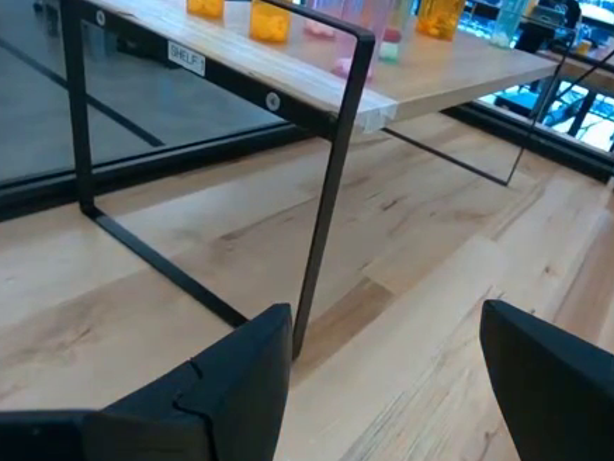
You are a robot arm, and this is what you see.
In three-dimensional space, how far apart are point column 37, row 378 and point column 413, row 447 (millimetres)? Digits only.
191
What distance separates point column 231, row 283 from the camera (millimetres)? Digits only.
311
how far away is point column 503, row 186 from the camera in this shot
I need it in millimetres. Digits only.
540
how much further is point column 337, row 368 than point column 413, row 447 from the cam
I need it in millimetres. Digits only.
36
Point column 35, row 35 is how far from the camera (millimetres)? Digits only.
3190
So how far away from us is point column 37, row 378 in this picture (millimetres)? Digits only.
230
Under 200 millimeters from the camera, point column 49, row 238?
no
